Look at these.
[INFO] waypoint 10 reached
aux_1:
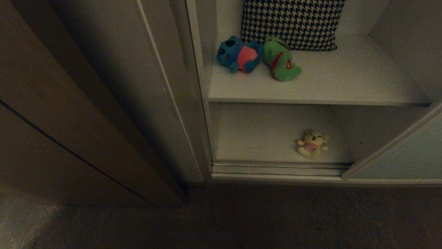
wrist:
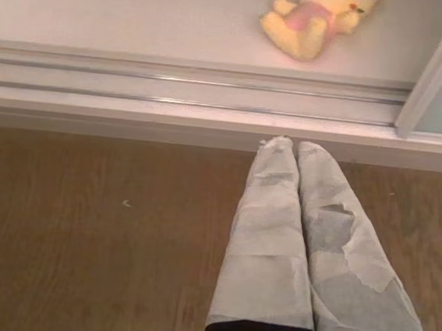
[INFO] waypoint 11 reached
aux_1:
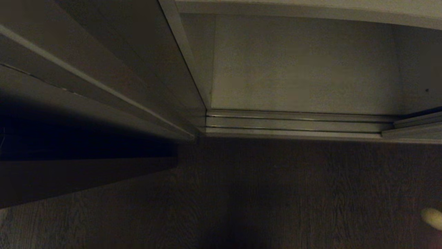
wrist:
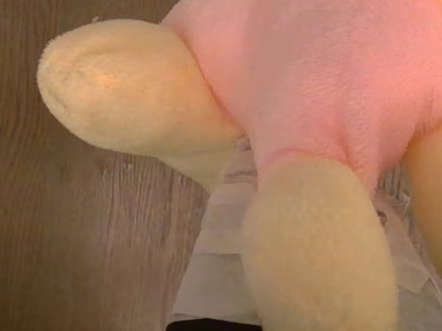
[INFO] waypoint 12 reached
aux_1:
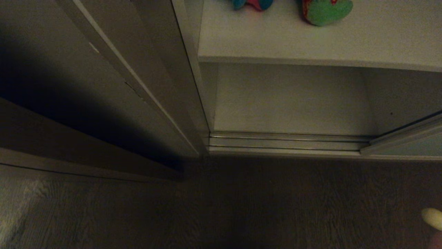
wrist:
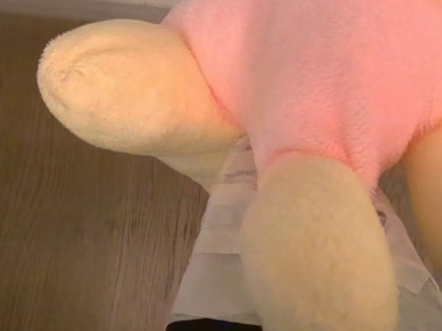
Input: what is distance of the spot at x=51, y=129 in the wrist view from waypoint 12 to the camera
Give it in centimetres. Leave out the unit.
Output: 65.0
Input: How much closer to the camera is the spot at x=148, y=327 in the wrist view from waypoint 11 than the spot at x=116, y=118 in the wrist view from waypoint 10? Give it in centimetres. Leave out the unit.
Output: 19.5
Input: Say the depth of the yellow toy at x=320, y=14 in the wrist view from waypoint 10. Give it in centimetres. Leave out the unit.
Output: 72.9
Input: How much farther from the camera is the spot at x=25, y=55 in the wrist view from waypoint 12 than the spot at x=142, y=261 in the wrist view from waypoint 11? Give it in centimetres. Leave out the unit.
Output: 9.6
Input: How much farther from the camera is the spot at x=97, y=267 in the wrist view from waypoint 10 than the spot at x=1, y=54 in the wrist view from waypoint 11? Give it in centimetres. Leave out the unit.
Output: 15.0
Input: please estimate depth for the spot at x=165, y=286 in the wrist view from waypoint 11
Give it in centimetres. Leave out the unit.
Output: 56.9
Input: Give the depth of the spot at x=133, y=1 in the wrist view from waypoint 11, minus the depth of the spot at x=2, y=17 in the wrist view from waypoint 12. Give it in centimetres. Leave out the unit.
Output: -11.6
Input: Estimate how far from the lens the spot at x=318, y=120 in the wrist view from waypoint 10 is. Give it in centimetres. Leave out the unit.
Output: 74.5
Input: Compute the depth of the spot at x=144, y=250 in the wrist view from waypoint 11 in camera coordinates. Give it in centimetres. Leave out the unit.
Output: 57.0
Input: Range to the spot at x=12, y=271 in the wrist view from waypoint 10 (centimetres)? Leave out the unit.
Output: 71.2
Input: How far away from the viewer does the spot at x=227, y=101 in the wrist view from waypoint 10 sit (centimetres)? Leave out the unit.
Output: 75.6
